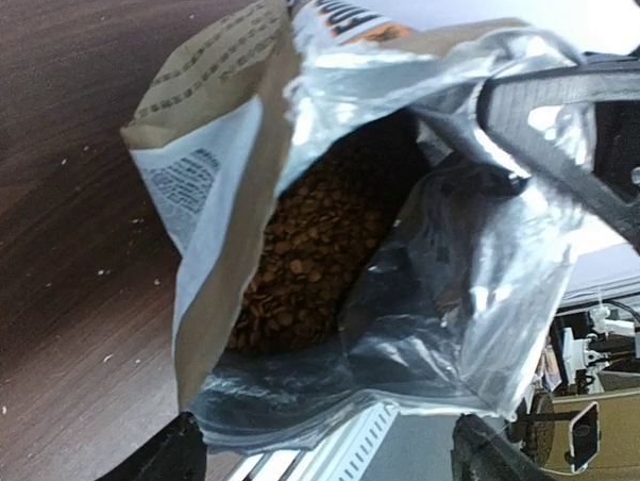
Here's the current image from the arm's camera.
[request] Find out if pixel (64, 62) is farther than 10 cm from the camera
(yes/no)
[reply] Yes.
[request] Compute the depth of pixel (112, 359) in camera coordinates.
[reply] 21 cm.
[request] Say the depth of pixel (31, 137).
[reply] 20 cm.
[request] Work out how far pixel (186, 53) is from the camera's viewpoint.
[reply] 18 cm.
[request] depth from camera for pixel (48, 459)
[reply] 16 cm.
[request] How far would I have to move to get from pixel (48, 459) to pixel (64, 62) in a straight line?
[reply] 31 cm.
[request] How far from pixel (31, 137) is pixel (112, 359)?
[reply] 18 cm.
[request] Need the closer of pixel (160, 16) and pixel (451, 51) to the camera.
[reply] Pixel (451, 51).
